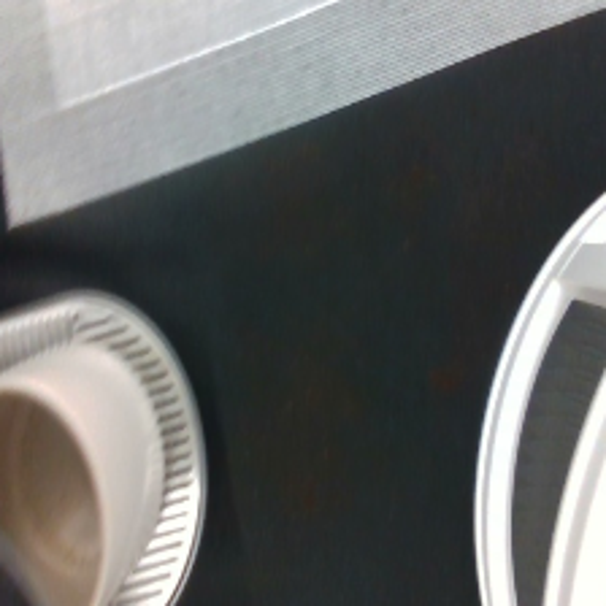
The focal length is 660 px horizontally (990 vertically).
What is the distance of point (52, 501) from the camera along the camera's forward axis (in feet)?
1.321

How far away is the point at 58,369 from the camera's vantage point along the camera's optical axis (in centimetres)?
35.0

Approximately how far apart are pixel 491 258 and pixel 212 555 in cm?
21.7

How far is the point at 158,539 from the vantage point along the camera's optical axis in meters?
0.405

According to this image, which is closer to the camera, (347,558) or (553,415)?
(553,415)

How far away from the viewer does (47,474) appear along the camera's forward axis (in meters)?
0.402

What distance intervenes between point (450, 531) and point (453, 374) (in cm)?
6.6

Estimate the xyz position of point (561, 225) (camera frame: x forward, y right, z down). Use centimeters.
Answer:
(41.0, 15.2, -3.2)

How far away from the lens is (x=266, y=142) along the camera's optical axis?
1.369 ft

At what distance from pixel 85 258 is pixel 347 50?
0.615 feet

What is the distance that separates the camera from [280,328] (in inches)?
16.58

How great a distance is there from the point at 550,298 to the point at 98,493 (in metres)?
0.255

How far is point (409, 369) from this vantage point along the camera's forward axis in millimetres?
418

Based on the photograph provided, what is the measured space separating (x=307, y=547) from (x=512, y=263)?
0.176m

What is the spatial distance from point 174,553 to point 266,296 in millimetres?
119

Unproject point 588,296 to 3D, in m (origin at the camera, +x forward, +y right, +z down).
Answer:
(0.344, 0.141, -0.003)

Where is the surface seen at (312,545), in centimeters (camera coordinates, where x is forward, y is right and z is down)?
(42.5, 0.0, 10.3)

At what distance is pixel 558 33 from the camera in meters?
0.406

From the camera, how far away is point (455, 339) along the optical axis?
0.415 m
